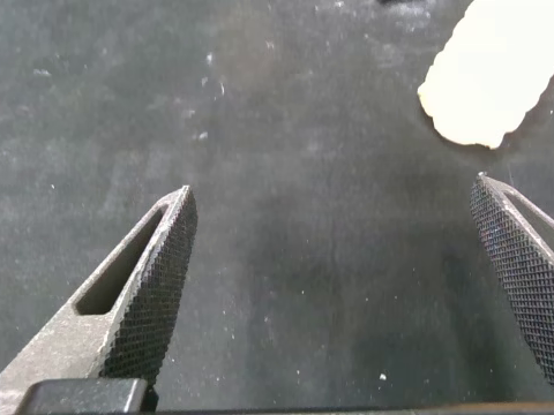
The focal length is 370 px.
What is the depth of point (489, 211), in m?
0.107
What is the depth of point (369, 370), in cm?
17.1
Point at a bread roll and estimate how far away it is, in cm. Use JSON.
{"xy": [500, 63], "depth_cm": 19.1}
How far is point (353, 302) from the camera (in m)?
0.182
